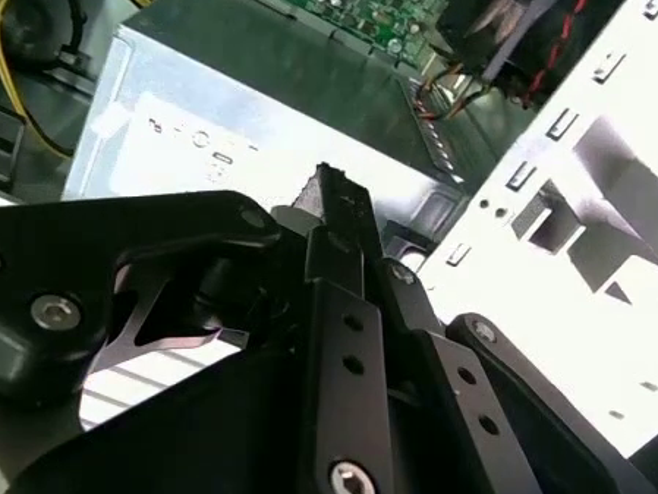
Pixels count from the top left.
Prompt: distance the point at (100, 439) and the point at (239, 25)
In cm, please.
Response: 23.5 centimetres

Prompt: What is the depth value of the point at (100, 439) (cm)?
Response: 6.5 centimetres

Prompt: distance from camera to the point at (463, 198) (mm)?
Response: 223 millimetres

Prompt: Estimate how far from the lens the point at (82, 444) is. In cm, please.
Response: 6.3 centimetres

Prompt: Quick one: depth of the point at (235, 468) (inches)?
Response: 2.8 inches

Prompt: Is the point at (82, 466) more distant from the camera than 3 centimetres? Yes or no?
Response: Yes

